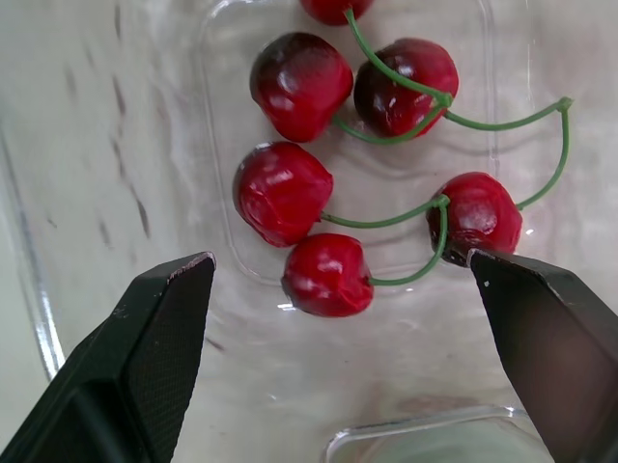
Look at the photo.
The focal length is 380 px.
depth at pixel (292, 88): 4.2 in
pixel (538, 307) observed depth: 2.8 in
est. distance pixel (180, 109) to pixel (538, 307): 4.8 in
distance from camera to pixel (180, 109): 5.2 in
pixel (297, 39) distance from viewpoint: 4.2 in
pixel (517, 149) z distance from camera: 5.4 in
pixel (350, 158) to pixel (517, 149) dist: 2.4 in
